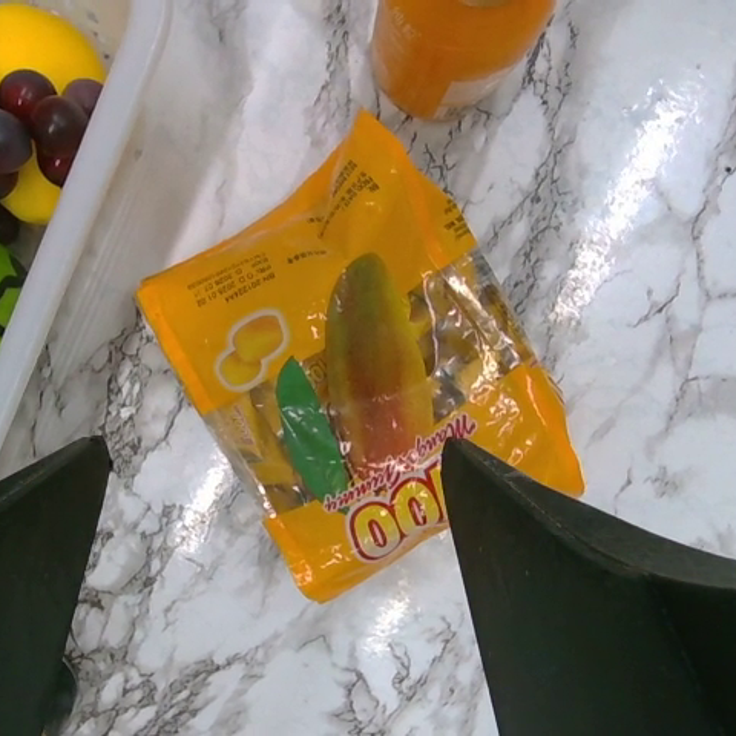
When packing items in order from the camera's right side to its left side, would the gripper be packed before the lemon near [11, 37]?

yes

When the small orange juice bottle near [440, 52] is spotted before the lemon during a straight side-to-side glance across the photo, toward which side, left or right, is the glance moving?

left

